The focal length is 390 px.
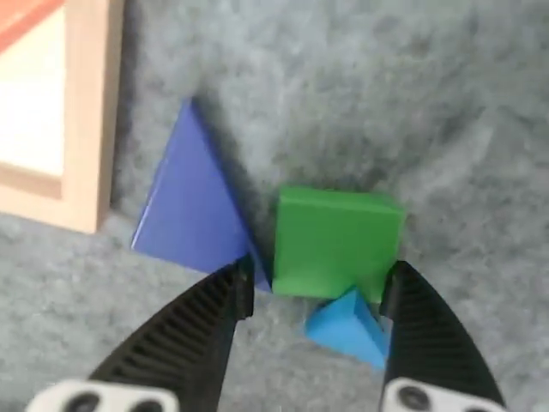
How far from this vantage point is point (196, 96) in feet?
0.336

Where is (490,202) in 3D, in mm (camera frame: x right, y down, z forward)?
(62, 0, 110)

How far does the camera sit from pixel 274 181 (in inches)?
4.44

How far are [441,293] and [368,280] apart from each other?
0.102 feet

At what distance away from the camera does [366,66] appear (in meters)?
0.095

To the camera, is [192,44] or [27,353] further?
[27,353]

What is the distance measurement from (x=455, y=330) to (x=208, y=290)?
0.200ft

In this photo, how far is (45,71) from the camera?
0.097 m

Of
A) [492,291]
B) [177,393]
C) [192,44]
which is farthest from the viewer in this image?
[492,291]

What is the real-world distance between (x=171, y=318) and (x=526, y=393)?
0.139 meters

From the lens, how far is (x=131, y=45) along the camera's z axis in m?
0.097

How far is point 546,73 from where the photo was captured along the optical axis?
0.092 metres

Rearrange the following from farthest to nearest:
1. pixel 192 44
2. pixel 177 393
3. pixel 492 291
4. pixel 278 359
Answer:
pixel 278 359
pixel 492 291
pixel 192 44
pixel 177 393

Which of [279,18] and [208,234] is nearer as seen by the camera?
[279,18]

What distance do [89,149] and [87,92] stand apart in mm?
15

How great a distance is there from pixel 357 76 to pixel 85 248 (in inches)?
3.97

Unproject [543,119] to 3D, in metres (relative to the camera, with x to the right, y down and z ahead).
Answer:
(0.069, -0.020, 0.098)

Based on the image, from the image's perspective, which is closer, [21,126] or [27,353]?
[21,126]

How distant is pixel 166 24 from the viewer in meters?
0.094

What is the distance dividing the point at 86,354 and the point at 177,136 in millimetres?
109

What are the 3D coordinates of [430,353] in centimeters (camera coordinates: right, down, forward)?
(3.4, 3.2, 8.4)

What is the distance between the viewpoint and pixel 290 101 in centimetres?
10.1

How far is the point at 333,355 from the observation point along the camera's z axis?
0.476 feet
